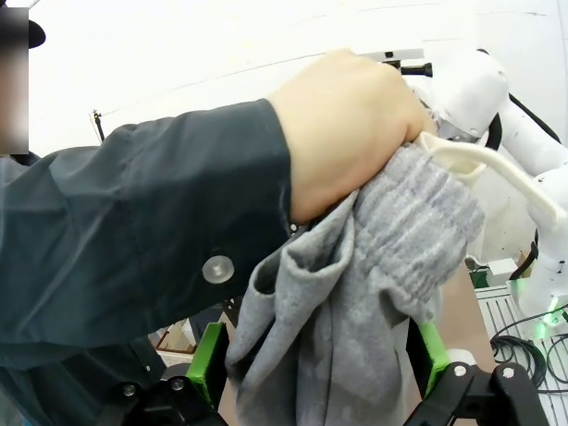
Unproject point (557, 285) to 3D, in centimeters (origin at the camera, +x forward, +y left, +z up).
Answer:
(58.4, -64.1, -16.7)

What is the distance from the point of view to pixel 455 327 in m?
0.574

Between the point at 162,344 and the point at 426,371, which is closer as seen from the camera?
the point at 426,371

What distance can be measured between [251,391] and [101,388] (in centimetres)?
45.3

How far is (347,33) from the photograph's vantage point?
1.507 meters

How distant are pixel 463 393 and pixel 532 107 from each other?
76.12 inches

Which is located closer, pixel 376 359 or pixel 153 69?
pixel 376 359

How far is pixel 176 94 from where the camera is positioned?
1.794 metres

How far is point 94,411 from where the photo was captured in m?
0.399

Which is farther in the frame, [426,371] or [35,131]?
[35,131]

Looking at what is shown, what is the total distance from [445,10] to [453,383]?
1826 millimetres

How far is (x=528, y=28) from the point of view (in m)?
1.229

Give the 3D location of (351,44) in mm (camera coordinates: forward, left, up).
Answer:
(1529, -341, 853)

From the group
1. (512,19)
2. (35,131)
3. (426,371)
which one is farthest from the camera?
(35,131)

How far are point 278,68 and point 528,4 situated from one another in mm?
1449

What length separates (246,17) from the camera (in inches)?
60.87

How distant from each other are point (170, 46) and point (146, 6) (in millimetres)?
309

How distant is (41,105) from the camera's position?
200.0cm

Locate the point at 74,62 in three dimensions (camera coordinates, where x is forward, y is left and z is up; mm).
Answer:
(1790, 1413, 1024)

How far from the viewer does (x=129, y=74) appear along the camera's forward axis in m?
1.780

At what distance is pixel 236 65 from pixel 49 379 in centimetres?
167.9

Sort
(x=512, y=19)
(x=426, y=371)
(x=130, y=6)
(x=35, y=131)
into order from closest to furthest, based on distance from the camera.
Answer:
(x=426, y=371)
(x=512, y=19)
(x=130, y=6)
(x=35, y=131)

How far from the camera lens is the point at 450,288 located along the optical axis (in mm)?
675
